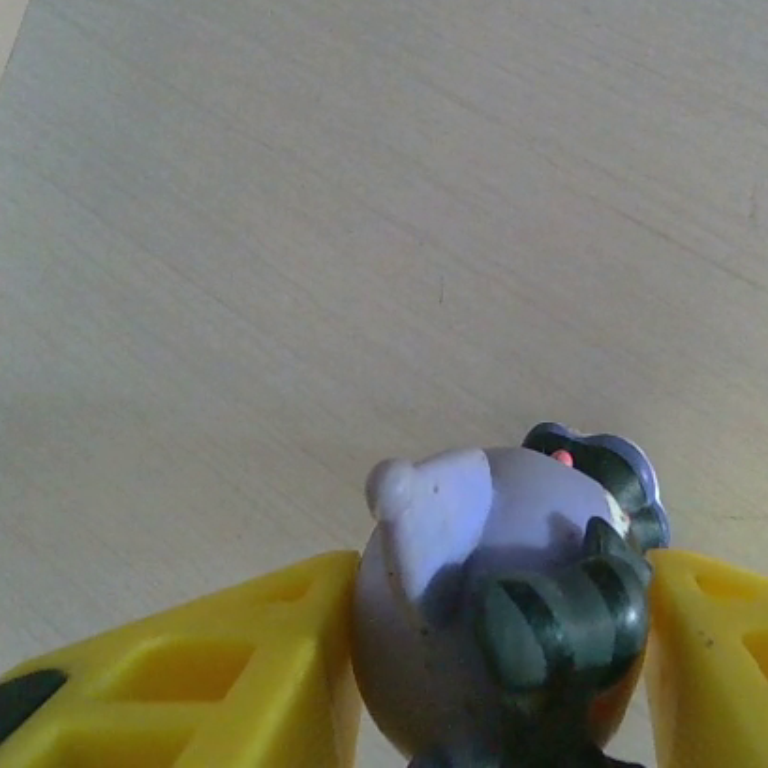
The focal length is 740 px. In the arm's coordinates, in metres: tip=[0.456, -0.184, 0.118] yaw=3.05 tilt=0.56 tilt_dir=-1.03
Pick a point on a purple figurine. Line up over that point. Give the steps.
Purple figurine: at (500, 628)
Going straight down, the gripper lands at: (503, 591)
Error right in the image ≈ 0.010 m
Error up in the image ≈ 0.006 m (measured parallel to the ground, though from here the point appears below the landing spot)
Image right, in the arm's axes = (cos(yaw), sin(yaw)) = (cos(3.05), sin(3.05)) = (-0.996, 0.091)
Image up, in the arm's axes = (-sin(yaw), cos(yaw)) = (-0.091, -0.996)
Move = error right × image right + error up × image up = 0.010 × (-0.996, 0.091) + 0.006 × (-0.091, -0.996) = (-0.011, -0.005) m
Goal = tip + move = (0.456, -0.184) + (-0.011, -0.005) = (0.445, -0.189) m
Distance to move = √((-0.011)² + (-0.005)²) = 0.012 m
Lined up already (within 0.02 m)? 0.012 < 0.02, so yes
